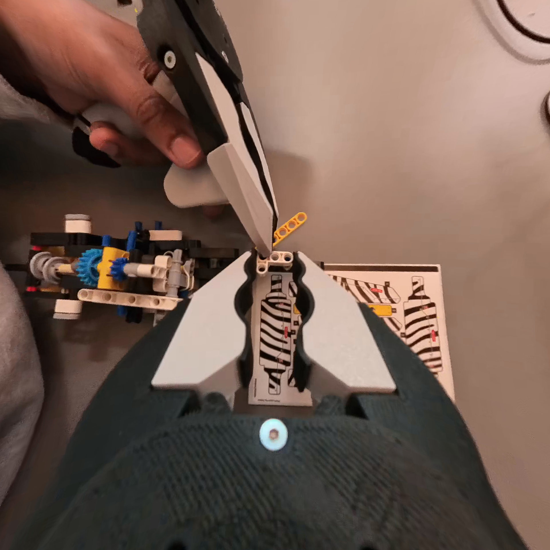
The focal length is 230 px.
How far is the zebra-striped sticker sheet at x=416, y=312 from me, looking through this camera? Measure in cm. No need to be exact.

17 cm.

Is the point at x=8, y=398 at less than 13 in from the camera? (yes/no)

Yes.

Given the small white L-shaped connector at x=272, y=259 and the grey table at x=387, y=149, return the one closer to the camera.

The small white L-shaped connector.

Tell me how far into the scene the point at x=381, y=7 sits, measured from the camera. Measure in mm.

218 mm.

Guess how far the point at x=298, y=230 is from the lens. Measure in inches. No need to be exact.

7 in.

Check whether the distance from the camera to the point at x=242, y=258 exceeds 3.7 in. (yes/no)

Yes.

